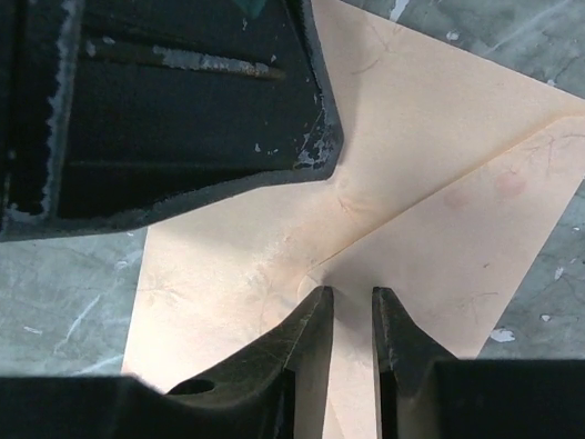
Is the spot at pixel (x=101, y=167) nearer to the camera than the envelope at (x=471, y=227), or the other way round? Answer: spot at pixel (x=101, y=167)
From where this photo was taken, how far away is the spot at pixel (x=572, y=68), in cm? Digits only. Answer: 11
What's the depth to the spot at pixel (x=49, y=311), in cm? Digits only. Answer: 17
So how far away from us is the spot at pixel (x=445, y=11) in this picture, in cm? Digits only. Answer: 11
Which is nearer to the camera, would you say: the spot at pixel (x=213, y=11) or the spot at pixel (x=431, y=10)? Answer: spot at pixel (x=213, y=11)
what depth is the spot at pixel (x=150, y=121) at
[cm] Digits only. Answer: 8
